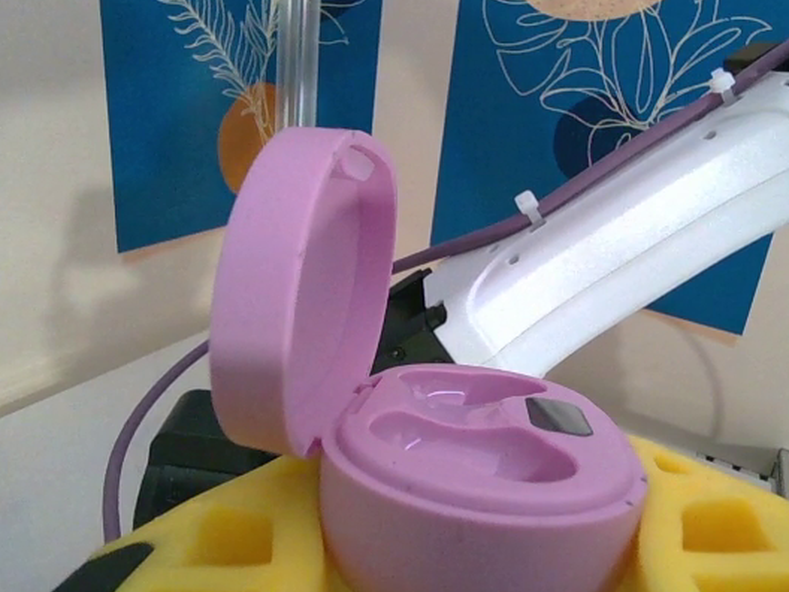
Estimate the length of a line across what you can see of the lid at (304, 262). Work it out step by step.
Physical size ≈ 3.8 cm
Endpoints: (275, 452), (326, 129)
Apparent size = √((326 − 275)² + (452 − 129)²) = 327 px
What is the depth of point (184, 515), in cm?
6.6
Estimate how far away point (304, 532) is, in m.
0.063
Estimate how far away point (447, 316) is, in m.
0.239
